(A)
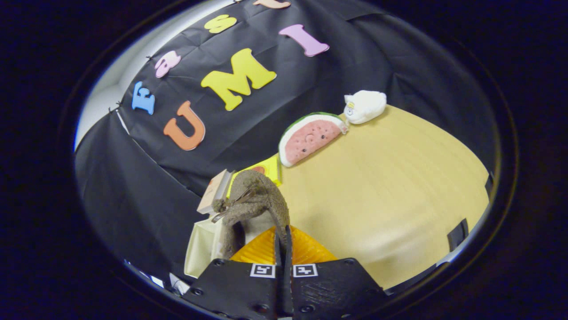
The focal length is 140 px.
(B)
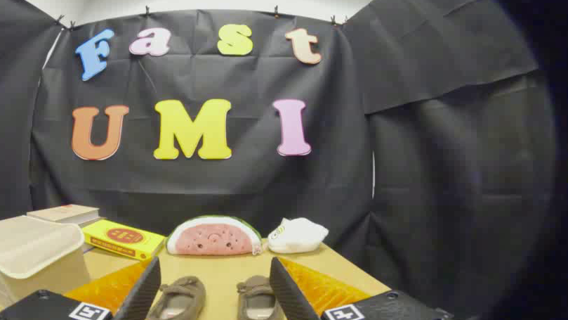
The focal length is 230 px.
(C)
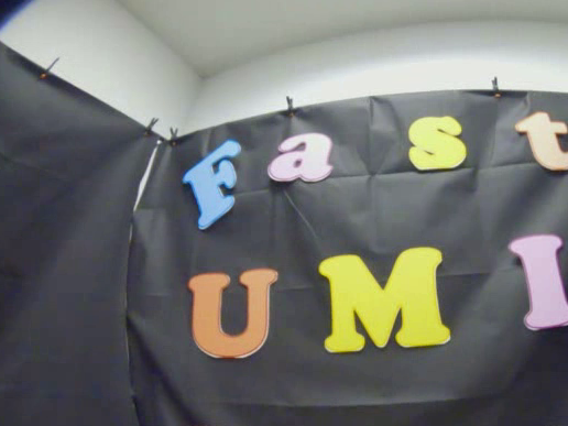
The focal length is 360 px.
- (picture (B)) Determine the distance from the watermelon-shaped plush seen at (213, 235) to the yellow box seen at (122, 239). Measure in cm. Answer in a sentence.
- The straight-line distance between the watermelon-shaped plush seen at (213, 235) and the yellow box seen at (122, 239) is 29.0 cm.
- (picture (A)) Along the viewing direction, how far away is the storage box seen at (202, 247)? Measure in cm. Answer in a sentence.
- Along the camera's viewing axis, the storage box seen at (202, 247) is 31.6 cm out.
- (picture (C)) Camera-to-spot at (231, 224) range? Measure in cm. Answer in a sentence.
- Looking through the camera, the spot at (231, 224) is about 124.6 cm away.
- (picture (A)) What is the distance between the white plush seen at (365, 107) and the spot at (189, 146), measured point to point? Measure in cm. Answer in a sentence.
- The real-world distance between the white plush seen at (365, 107) and the spot at (189, 146) is approximately 103.6 cm.
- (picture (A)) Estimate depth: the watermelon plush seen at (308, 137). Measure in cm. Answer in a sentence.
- Relative to the camera, the watermelon plush seen at (308, 137) sits at a depth of 52.3 cm.
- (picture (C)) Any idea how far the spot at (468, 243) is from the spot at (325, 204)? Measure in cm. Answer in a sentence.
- Between the spot at (468, 243) and the spot at (325, 204), the distance is 46.0 cm.
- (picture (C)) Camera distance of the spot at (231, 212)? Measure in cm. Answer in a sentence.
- The z-distance from the camera to the spot at (231, 212) is 126.9 cm.
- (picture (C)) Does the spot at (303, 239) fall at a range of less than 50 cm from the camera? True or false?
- False
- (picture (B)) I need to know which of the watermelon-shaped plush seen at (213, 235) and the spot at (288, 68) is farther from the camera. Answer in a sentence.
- Between the watermelon-shaped plush seen at (213, 235) and the spot at (288, 68), the one lying at greater depth is the spot at (288, 68).
